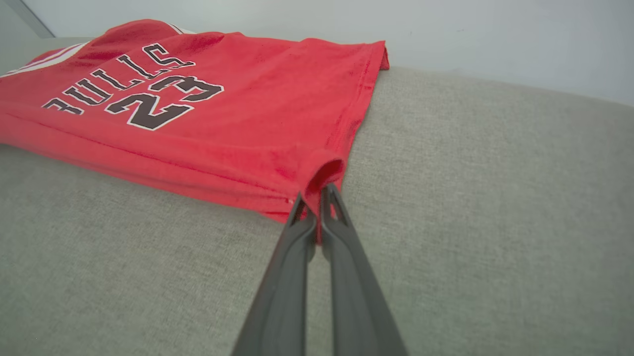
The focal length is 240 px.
the garment at (198, 98) z-depth: 23.6 centimeters
sensor-to-spot at pixel (569, 329) distance: 12.8 centimeters
less depth (the spot at pixel (53, 290) vs the spot at pixel (556, 114)): The spot at pixel (53, 290)
range to the spot at pixel (458, 203): 17.1 centimeters
the spot at pixel (502, 223) z distance from camera: 16.2 centimeters
distance the garment at (198, 98) to the spot at pixel (458, 203): 24.6 centimeters
3D dist the spot at pixel (502, 223) to the spot at pixel (53, 290): 30.5 centimeters
